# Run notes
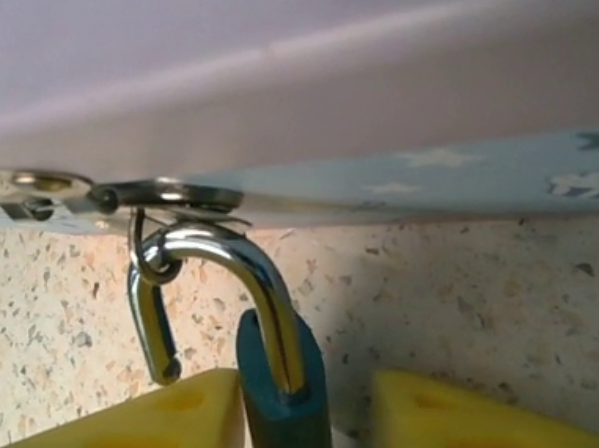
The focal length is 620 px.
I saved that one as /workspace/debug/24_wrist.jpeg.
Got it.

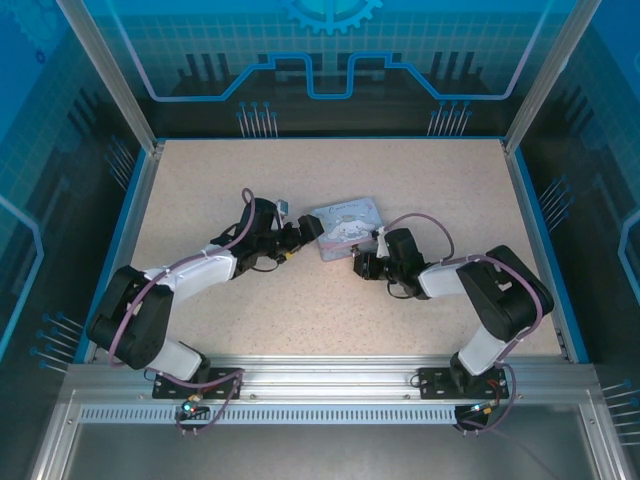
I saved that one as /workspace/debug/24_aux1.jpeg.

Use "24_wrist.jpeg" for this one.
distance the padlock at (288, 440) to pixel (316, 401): 0.007 metres.
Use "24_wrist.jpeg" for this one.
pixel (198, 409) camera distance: 0.079 metres.
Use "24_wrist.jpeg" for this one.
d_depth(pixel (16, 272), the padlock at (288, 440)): 0.082 metres.
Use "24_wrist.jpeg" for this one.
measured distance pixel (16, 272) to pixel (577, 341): 0.138 metres.
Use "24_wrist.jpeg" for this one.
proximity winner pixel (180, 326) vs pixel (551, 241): Pixel (551, 241).
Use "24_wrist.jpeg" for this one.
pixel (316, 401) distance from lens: 0.082 metres.
